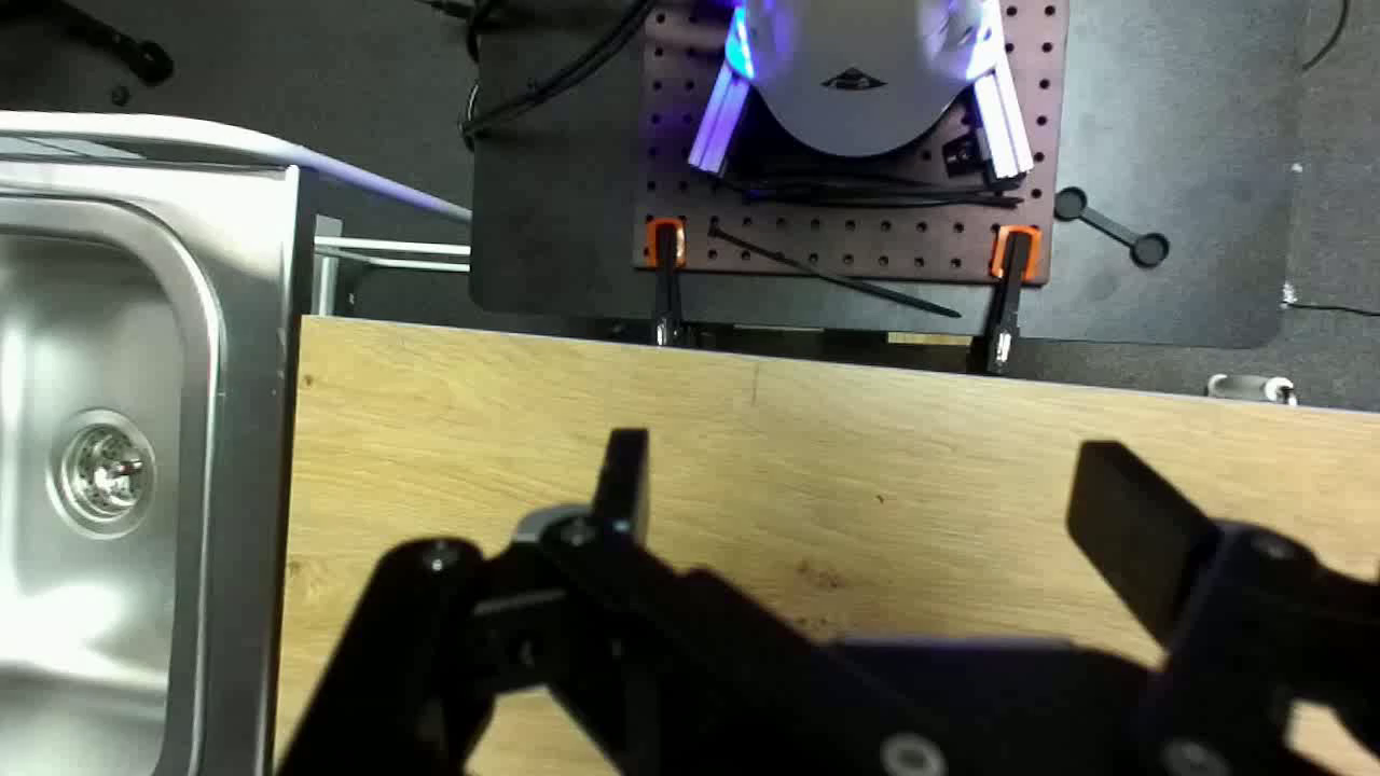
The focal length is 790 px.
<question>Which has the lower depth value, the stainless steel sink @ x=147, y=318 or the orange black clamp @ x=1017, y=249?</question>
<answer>the orange black clamp</answer>
